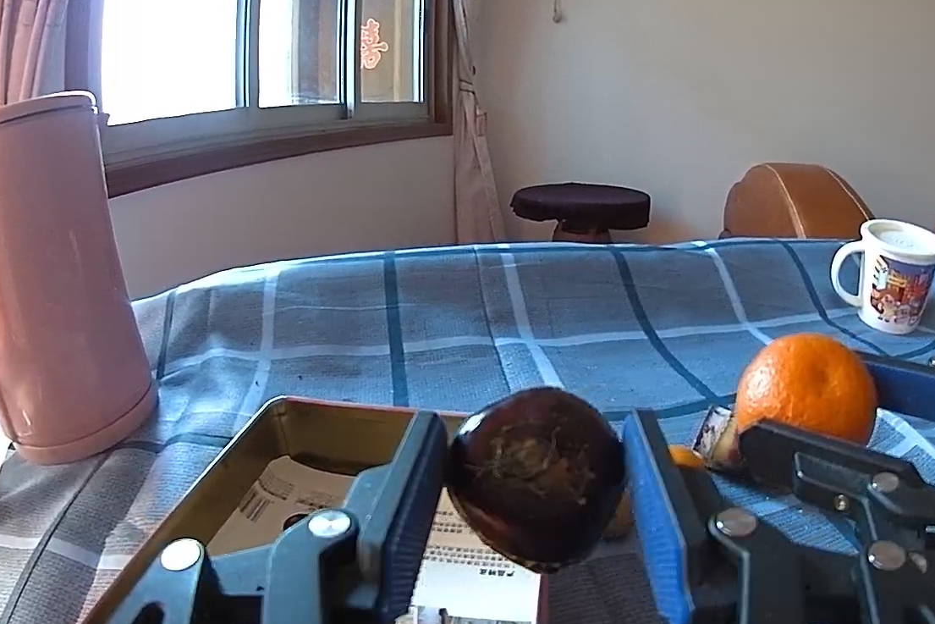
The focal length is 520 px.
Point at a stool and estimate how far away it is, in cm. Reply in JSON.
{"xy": [583, 212], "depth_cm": 209.4}
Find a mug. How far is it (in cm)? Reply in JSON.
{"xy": [903, 254], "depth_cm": 40.5}
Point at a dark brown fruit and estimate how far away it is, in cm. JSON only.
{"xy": [536, 464], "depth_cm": 11.0}
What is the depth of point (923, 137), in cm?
202.2
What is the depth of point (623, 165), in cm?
253.7
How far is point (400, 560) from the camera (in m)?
0.076
